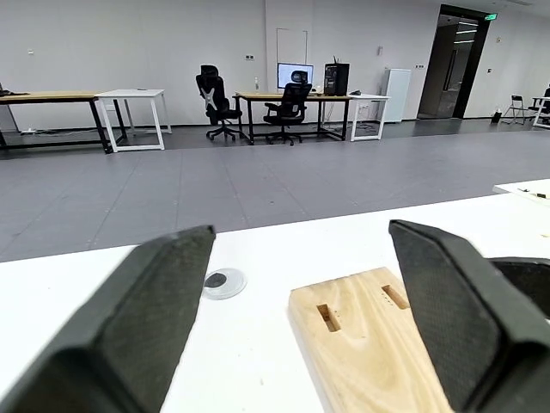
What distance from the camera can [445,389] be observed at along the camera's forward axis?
6.7 centimetres

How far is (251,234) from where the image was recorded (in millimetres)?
470

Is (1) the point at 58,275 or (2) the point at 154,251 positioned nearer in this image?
(2) the point at 154,251

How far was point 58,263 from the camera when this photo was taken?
1.240 feet

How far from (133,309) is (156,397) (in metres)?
0.025

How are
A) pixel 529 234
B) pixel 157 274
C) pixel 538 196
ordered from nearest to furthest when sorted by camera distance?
1. pixel 157 274
2. pixel 529 234
3. pixel 538 196

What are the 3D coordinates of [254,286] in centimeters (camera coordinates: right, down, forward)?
(-4.8, 9.3, 36.3)

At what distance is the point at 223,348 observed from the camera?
27.8cm

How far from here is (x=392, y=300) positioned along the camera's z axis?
29.4 centimetres

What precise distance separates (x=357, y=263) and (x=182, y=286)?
0.377 m

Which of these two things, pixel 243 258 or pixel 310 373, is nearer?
pixel 310 373

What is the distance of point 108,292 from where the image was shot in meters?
0.055

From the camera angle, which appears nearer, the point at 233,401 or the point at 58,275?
the point at 233,401

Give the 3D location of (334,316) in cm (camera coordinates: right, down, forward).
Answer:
(4.8, 10.1, 27.4)

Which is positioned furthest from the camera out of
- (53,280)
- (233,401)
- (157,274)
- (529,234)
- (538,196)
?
(538,196)

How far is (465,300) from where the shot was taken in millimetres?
57

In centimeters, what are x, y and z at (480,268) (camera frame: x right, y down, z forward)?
(4.4, 1.1, 6.0)

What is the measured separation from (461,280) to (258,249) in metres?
0.390

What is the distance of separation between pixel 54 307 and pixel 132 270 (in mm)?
368

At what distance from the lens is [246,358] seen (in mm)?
269

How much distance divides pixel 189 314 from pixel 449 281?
0.073 m

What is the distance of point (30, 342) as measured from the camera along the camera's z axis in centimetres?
27.4

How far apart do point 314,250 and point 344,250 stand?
5.1 centimetres
